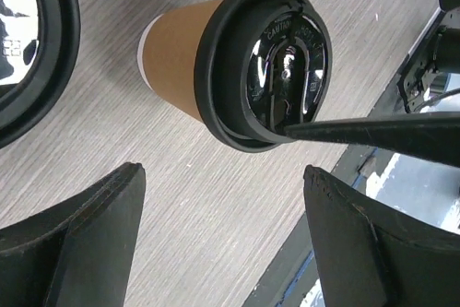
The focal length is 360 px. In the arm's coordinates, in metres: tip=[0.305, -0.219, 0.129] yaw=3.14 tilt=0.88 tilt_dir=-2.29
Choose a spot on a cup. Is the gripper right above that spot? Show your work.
Cup: pixel (241, 60)
Going straight down, the gripper lands at: (111, 118)
Gap right in the picture ≈ 0.020 m
Gap up in the picture ≈ 0.043 m
Picture right, in the arm's axes = (cos(yaw), sin(yaw)) = (cos(3.14), sin(3.14)) = (-1.000, 0.002)
Picture up, in the arm's axes = (-sin(yaw), cos(yaw)) = (-0.002, -1.000)
Move = gap right × picture right + gap up × picture up = 0.020 × (-1.000, 0.002) + 0.043 × (-0.002, -1.000) = (-0.020, -0.043) m
Goal = tip + move = (0.305, -0.219) + (-0.020, -0.043) = (0.285, -0.262) m
Length of the move = √((-0.020)² + (-0.043)²) = 0.047 m
Lined up (within 0.02 m)? 0.047 ≥ 0.02, so no
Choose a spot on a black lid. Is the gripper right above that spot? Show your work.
Black lid: pixel (7, 8)
Going straight down, the gripper lands at: (111, 118)
Gap right in the picture ≈ -0.068 m
Gap up in the picture ≈ 0.062 m
Picture right, in the arm's axes = (cos(yaw), sin(yaw)) = (cos(3.14), sin(3.14)) = (-1.000, 0.002)
Picture up, in the arm's axes = (-sin(yaw), cos(yaw)) = (-0.002, -1.000)
Move = gap right × picture right + gap up × picture up = -0.068 × (-1.000, 0.002) + 0.062 × (-0.002, -1.000) = (0.068, -0.062) m
Goal = tip + move = (0.305, -0.219) + (0.068, -0.062) = (0.373, -0.281) m
Length of the move = √(0.068² + (-0.062)²) = 0.092 m
Lined up (within 0.02 m)? 0.092 ≥ 0.02, so no
